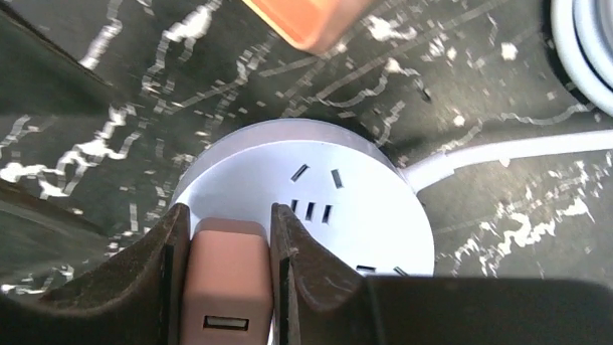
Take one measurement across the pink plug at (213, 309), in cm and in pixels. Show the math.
Actual size ≈ 2.4 cm
Opposite edges: (182, 307), (270, 314)
Apparent size = √((270 - 182)² + (314 - 307)²) = 88 px
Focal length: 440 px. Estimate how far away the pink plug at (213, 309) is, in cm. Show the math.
Distance = focal length · actual size / apparent size = 440 · 2.4 / 88 = 12.0 cm
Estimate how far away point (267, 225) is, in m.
0.16
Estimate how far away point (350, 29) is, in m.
0.21
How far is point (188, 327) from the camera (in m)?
0.12
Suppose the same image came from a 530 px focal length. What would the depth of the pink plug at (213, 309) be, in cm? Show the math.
Distance = focal length · actual size / apparent size = 530 · 2.4 / 88 = 14.5 cm
